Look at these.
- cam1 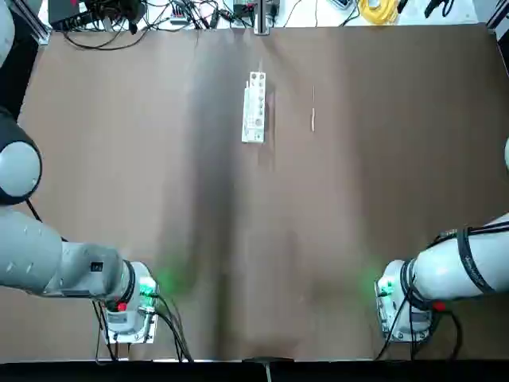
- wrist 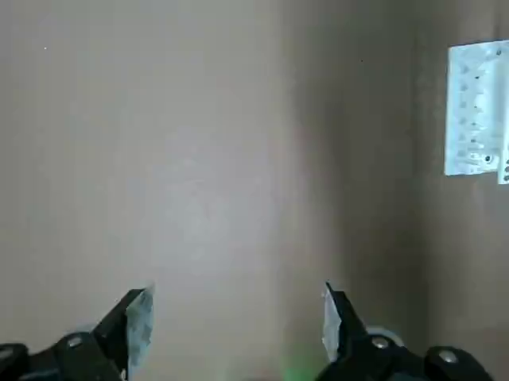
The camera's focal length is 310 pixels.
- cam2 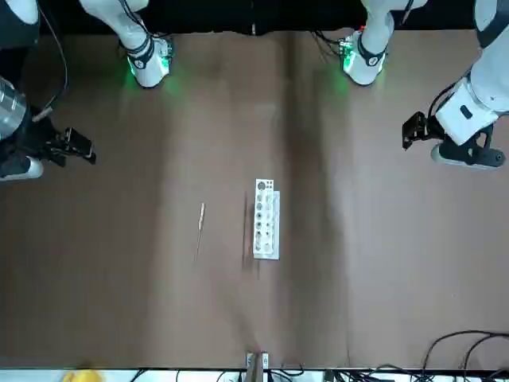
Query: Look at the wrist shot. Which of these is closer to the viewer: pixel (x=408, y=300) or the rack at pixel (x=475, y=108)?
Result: The rack at pixel (x=475, y=108).
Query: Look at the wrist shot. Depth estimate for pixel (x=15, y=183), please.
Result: 23 inches.
